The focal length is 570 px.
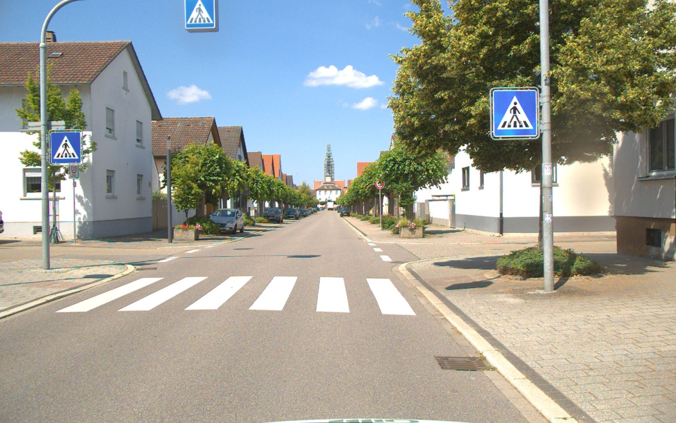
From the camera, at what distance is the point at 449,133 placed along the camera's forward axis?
12.4m

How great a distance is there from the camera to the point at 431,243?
2389 cm

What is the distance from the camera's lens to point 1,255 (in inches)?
733

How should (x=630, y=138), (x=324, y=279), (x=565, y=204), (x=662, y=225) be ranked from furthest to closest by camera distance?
1. (x=565, y=204)
2. (x=630, y=138)
3. (x=662, y=225)
4. (x=324, y=279)

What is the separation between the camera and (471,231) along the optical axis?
30.8 meters

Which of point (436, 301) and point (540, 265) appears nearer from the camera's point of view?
point (436, 301)

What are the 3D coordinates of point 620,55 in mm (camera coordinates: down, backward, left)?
(-2354, -9206, -4483)

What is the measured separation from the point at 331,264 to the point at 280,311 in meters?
6.85

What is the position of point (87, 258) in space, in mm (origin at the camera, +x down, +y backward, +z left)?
(1476, -17534, 7890)

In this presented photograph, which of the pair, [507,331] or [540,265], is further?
[540,265]

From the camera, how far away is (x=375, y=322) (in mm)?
7883

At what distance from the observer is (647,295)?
8711 mm

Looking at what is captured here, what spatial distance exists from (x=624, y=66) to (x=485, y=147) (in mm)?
3567

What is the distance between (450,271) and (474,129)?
3711 mm

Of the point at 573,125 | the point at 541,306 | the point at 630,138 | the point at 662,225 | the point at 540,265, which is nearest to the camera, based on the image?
the point at 541,306

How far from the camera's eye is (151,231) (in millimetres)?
33527

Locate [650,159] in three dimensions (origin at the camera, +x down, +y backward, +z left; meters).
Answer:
(-1.13, -13.76, -7.42)

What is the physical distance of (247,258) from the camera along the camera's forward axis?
17.1 metres

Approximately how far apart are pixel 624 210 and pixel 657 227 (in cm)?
145

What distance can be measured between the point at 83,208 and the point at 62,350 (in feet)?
68.5

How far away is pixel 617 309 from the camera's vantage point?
313 inches

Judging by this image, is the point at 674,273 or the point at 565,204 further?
the point at 565,204

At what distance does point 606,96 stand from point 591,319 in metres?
3.80
